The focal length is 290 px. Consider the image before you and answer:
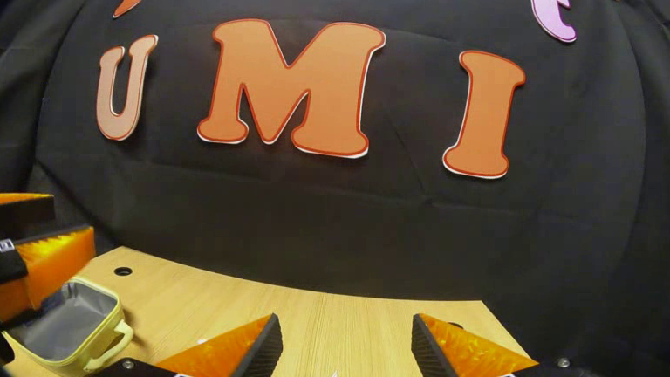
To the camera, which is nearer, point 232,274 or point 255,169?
point 255,169

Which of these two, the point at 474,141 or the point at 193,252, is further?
the point at 193,252

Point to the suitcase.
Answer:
(67, 325)

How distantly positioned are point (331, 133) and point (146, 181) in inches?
19.30

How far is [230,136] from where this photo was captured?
55.1 cm

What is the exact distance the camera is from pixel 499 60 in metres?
0.476

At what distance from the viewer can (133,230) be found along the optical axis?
0.647 m

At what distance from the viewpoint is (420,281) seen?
2.028 ft

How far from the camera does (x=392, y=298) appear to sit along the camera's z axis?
25.25 inches

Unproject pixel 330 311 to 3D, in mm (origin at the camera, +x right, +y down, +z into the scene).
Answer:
(-13, 313, 573)

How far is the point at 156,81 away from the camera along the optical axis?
534 mm

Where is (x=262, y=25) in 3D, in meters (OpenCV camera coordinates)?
(-0.159, -0.397, 0.493)

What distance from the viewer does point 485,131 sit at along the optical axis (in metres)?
0.513

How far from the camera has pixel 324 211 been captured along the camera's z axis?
58.3cm

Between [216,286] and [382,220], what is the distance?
43.8 centimetres

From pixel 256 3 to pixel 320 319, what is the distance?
809 millimetres

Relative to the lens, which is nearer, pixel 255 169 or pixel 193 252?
pixel 255 169

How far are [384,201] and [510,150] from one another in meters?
0.310
